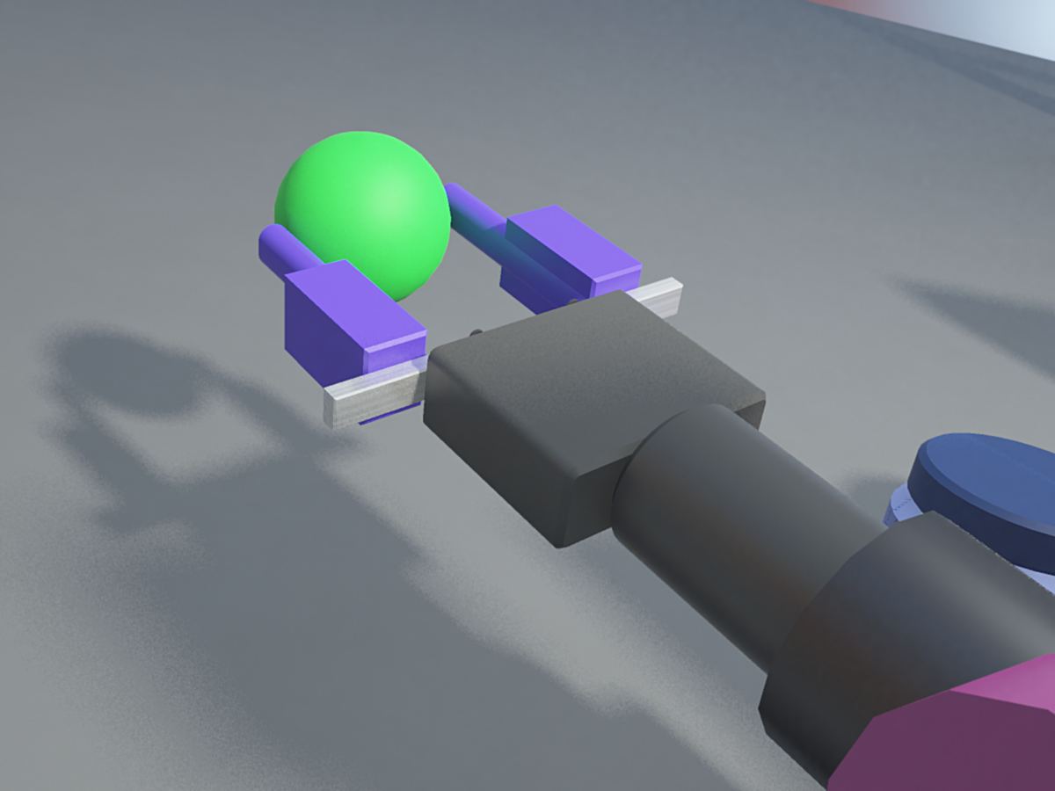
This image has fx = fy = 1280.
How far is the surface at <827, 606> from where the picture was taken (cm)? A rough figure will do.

The depth is 26 cm.

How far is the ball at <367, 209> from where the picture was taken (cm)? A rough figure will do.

The depth is 39 cm.

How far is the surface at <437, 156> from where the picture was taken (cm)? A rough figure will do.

The depth is 110 cm.

